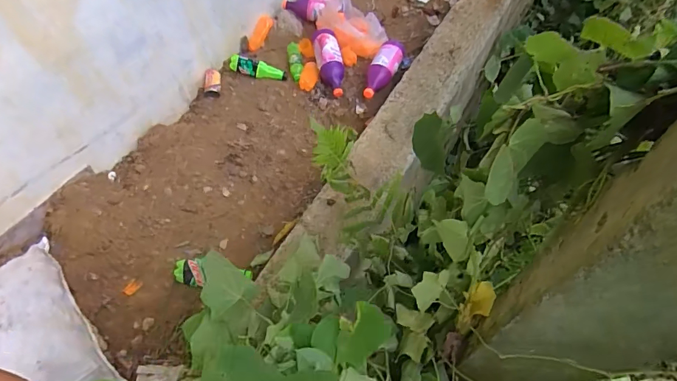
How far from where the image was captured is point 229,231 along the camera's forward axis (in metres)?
1.148

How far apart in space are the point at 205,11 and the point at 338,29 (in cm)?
45.0

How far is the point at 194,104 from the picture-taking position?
4.791 feet

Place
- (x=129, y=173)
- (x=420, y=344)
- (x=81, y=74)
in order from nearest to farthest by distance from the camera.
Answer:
(x=420, y=344), (x=81, y=74), (x=129, y=173)

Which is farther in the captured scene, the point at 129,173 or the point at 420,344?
the point at 129,173

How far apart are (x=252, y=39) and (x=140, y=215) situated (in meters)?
0.785

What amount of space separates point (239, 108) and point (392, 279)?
0.888 meters

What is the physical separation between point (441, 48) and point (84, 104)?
41.46 inches

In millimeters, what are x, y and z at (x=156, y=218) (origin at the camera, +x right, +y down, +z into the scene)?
(-512, 78, 1190)

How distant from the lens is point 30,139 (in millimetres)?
1039

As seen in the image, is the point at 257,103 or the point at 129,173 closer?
the point at 129,173

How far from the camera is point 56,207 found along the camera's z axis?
44.57 inches

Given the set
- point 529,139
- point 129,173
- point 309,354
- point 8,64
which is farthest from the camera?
point 129,173

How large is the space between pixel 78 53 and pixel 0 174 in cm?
34.3

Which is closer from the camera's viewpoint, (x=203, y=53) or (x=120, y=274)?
(x=120, y=274)

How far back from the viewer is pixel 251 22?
1.545 meters

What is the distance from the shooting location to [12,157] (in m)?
1.022

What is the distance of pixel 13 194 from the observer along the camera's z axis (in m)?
1.055

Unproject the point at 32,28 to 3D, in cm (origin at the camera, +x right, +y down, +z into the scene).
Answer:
(-66.1, -35.0, 91.4)

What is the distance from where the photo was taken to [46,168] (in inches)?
43.32

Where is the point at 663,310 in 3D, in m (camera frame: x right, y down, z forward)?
(0.229, 0.085, 0.298)

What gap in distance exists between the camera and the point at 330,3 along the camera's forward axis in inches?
58.22

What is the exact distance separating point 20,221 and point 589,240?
4.180ft
